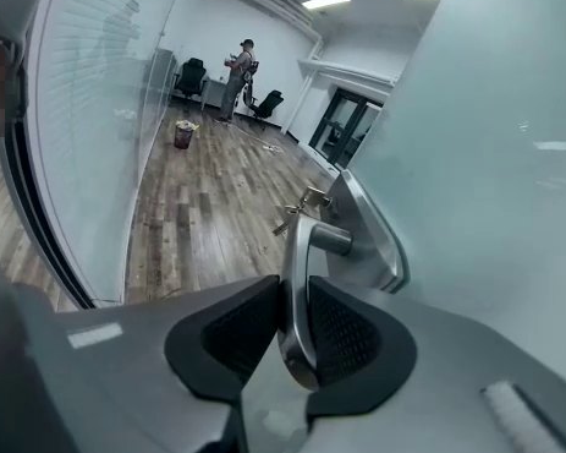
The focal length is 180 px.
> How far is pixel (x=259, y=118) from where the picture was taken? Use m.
3.904 m
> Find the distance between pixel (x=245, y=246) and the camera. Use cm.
133.0 cm
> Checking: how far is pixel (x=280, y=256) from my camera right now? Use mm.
1395 mm
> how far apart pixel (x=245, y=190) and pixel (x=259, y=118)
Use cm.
300.6 cm
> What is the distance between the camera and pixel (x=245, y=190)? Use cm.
184.7 cm
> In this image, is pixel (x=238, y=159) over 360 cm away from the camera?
no
